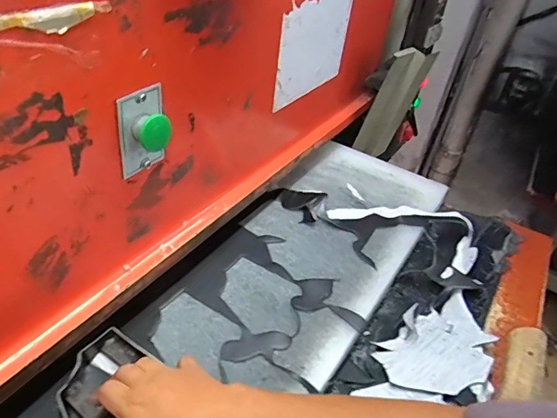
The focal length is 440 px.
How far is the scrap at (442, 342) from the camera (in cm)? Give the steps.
Endpoints: (389, 380), (472, 315)
Real span ≈ 14.5 cm
Apparent span = √((472 - 389)² + (380 - 315)²) = 105 px
Distance from the camera = focal length × real span / apparent span = 440 × 14.5 / 105 = 60.8 cm
